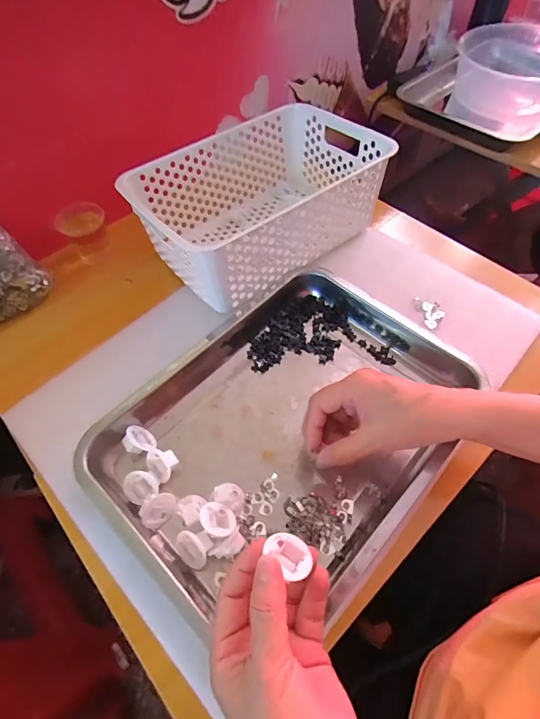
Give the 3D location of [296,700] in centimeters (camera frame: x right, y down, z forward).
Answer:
(1.5, 19.2, 22.1)

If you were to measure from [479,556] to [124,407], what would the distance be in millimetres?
402

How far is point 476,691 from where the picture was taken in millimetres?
280

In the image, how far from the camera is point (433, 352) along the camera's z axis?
0.45 m

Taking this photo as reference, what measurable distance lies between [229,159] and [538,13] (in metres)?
0.86

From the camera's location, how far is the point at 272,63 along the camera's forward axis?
65.0 cm

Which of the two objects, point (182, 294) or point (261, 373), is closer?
point (261, 373)

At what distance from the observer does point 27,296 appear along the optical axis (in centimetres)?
52.8

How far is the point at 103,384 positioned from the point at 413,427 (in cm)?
36.0

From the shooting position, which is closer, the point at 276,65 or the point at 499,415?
the point at 499,415

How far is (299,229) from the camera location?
484mm

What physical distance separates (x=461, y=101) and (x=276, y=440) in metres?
0.76

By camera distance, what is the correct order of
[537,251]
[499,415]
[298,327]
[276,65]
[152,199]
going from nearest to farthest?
[499,415]
[298,327]
[152,199]
[276,65]
[537,251]

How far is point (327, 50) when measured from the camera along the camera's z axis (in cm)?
71.4

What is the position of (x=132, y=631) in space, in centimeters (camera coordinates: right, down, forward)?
(-11.9, 23.5, 34.0)

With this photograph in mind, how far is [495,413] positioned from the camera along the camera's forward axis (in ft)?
1.04

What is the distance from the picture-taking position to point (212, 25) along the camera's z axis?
55.7 cm

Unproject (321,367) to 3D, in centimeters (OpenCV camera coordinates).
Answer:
(6.2, 1.0, 47.2)

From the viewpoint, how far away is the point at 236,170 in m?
0.61

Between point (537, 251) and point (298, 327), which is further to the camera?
point (537, 251)

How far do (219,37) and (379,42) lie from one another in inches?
15.01

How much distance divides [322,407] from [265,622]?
168 mm

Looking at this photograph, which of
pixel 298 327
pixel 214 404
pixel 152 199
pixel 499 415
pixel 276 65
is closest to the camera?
pixel 499 415
